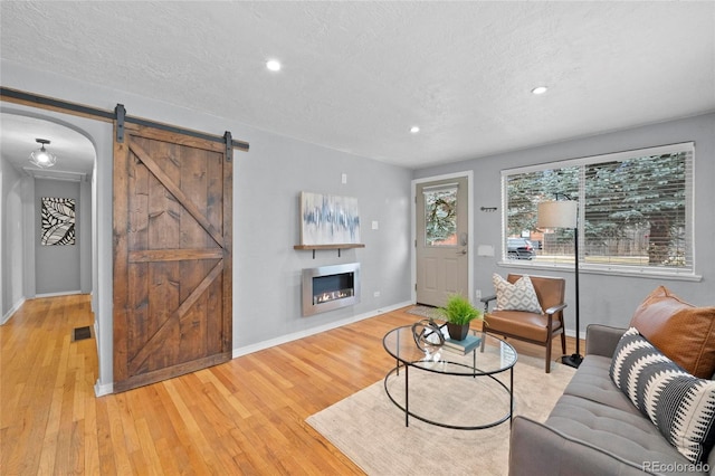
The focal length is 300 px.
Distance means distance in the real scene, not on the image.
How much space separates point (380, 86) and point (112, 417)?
125 inches

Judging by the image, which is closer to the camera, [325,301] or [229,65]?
[229,65]

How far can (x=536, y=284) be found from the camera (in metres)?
3.28

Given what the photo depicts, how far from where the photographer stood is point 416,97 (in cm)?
265

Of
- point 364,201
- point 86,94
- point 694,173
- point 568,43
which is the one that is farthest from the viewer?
point 364,201

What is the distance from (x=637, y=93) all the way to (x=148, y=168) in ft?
14.0

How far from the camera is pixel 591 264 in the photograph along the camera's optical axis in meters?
3.69

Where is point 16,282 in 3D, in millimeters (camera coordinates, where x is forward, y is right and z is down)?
(5043, -5762, 745)

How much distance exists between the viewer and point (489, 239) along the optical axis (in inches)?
177

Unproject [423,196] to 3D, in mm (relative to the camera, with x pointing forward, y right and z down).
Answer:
(5324, 1185, -747)

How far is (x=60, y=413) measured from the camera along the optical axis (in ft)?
7.05

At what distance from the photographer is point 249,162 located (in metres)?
3.29

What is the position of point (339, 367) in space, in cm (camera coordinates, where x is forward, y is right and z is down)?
(292, -18, 126)

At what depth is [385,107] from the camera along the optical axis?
2.86 metres

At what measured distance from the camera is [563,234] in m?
3.88

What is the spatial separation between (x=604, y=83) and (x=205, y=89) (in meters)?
3.25

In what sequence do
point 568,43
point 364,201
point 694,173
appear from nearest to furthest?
point 568,43
point 694,173
point 364,201

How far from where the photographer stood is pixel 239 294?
10.5 ft

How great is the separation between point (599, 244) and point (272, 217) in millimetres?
3947

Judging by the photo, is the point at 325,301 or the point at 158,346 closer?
the point at 158,346

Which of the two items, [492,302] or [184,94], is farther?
[492,302]

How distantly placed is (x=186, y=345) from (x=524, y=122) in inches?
162

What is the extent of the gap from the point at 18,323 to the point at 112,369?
131 inches
